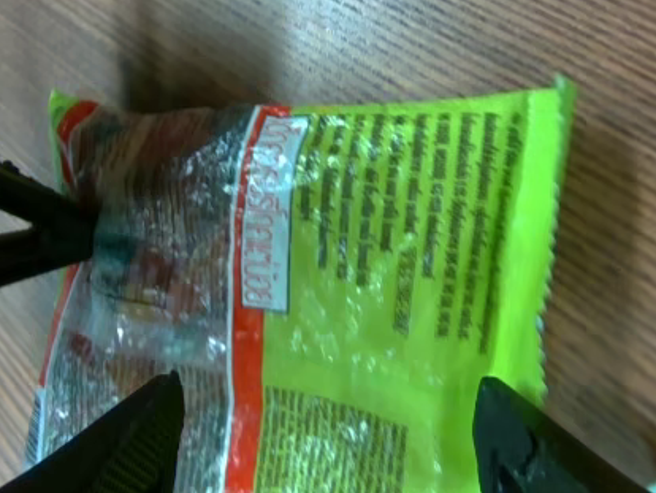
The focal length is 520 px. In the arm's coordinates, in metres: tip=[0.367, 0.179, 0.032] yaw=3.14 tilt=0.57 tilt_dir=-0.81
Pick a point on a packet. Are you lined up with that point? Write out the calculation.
Packet: pixel (317, 270)
Where the gripper would land: (368, 364)
Gap right in the picture ~ -0.012 m
Gap up in the picture ~ 0.021 m
Picture right, in the arm's axes = (cos(yaw), sin(yaw)) = (cos(3.14), sin(3.14)) = (-1.000, 0.002)
Picture up, in the arm's axes = (-sin(yaw), cos(yaw)) = (-0.002, -1.000)
Move = gap right * picture right + gap up * picture up = -0.012 * (-1.000, 0.002) + 0.021 * (-0.002, -1.000) = (0.012, -0.021) m
New position = tip + move = (0.367, 0.179) + (0.012, -0.021) = (0.379, 0.158) m
Length of the move = sqrt(0.012**2 + (-0.021)**2) = 0.024 m
Lined up (within 0.02 m)? 0.024 >= 0.02, so no
